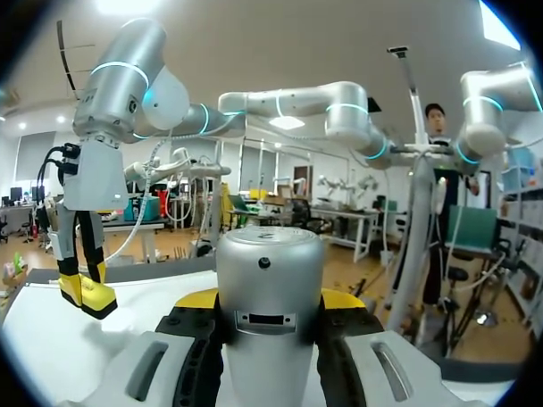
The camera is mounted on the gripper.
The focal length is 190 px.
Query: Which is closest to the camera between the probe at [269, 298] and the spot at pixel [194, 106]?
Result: probe at [269, 298]
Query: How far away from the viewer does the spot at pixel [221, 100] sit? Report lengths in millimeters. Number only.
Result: 577
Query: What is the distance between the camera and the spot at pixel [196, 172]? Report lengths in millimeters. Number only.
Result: 1701
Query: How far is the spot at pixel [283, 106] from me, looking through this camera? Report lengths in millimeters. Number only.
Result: 520
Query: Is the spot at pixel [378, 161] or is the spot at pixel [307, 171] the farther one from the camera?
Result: spot at pixel [307, 171]
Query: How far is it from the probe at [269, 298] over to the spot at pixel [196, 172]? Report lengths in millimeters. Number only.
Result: 1812
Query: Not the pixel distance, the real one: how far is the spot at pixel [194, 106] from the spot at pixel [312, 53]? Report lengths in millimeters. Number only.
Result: 2047
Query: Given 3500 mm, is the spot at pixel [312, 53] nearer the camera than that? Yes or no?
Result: Yes.
